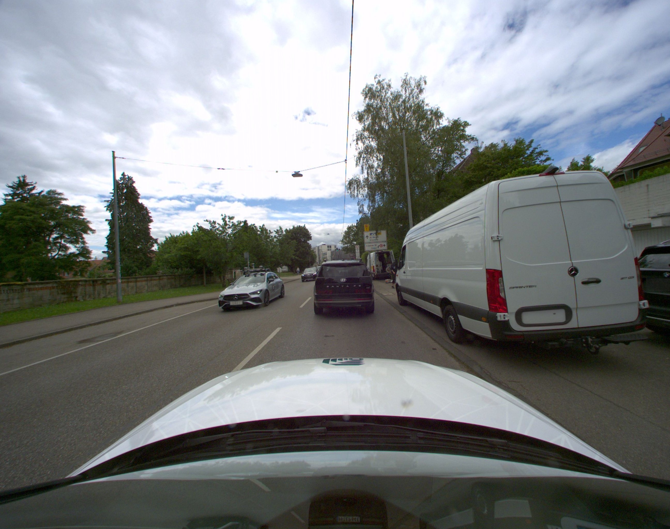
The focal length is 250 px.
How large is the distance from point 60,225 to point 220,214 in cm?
3626

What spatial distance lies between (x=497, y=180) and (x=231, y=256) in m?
21.4

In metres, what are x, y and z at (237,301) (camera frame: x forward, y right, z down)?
(10.02, -4.07, 1.51)

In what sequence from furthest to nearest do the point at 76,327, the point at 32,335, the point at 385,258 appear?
the point at 385,258 → the point at 76,327 → the point at 32,335

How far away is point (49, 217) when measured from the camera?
115 feet

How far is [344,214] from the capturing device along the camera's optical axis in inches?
899

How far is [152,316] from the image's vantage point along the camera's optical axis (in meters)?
10.1

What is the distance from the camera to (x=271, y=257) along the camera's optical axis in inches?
1281

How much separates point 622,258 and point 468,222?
1896 millimetres

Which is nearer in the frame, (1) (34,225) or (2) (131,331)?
(2) (131,331)

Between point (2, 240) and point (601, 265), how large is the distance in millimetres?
56516

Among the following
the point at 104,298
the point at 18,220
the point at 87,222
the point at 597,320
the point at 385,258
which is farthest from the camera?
the point at 87,222

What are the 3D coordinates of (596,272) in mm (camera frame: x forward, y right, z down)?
(3259, 3336, 127)

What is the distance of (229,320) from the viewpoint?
761cm

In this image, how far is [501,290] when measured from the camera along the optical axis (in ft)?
10.9

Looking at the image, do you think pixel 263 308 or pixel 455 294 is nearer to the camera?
pixel 455 294

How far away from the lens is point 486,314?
137 inches

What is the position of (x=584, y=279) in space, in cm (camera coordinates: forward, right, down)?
(325, 318, 22)

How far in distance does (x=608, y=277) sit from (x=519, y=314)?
124 centimetres

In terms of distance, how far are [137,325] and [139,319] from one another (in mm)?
1496

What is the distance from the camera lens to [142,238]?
1747 inches

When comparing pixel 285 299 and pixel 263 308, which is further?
pixel 285 299

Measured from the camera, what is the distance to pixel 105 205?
43.4 m
